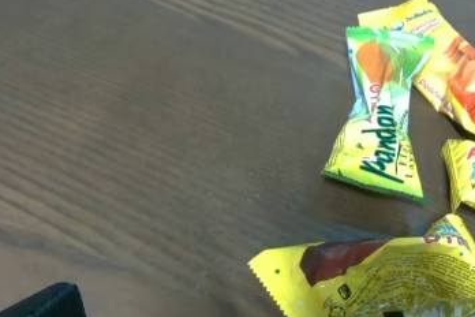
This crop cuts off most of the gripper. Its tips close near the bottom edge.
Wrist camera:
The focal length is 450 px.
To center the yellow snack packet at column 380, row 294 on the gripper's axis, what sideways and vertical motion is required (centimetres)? 4.0 centimeters to the right; 6.0 centimeters down
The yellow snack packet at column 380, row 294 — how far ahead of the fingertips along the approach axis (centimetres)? 6.7 centimeters
